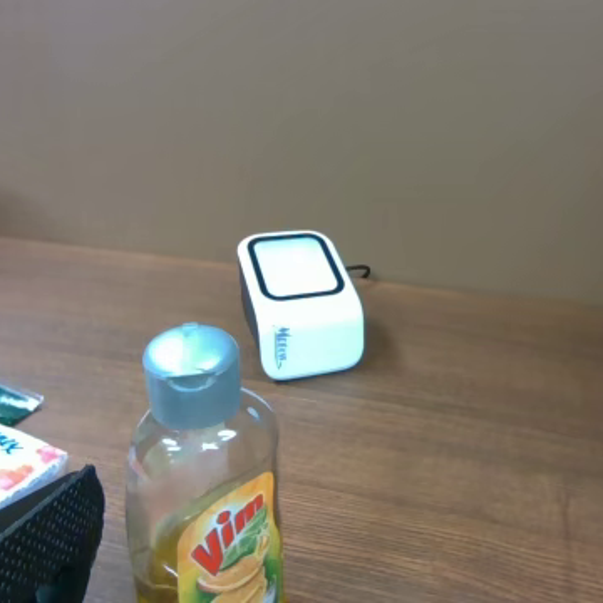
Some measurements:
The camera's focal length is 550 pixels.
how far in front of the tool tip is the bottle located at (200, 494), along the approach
Projected onto the approach axis, the distance from the fingertips to the bottle located at (200, 494) comes to 0.071 m.
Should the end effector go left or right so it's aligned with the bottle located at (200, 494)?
Relative to the end effector, the bottle located at (200, 494) falls on the left.
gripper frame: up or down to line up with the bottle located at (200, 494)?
For pointing at the bottle located at (200, 494), the required vertical shift in the gripper frame is down.
